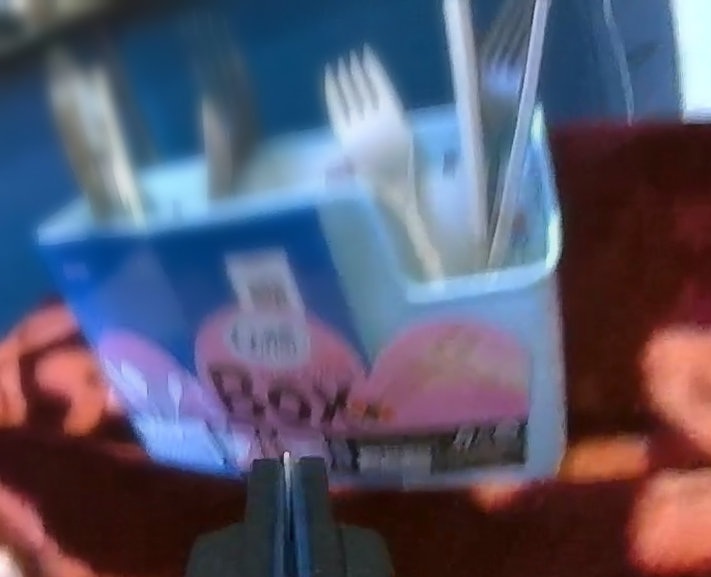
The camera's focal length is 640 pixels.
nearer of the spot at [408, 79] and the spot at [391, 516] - the spot at [391, 516]
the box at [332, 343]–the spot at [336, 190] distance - 5 cm
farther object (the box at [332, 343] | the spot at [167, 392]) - the spot at [167, 392]
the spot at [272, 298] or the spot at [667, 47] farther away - the spot at [667, 47]
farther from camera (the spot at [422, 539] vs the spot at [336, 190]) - the spot at [422, 539]
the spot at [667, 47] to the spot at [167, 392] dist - 144 cm
